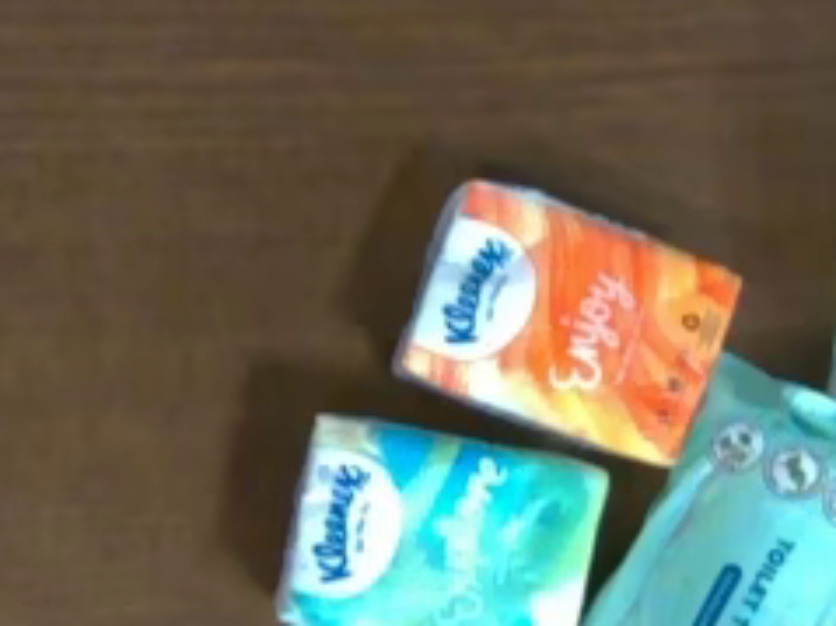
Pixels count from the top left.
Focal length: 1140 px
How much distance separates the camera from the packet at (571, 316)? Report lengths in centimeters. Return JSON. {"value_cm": 28.3}
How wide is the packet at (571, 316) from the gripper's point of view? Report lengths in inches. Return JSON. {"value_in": 2.9}
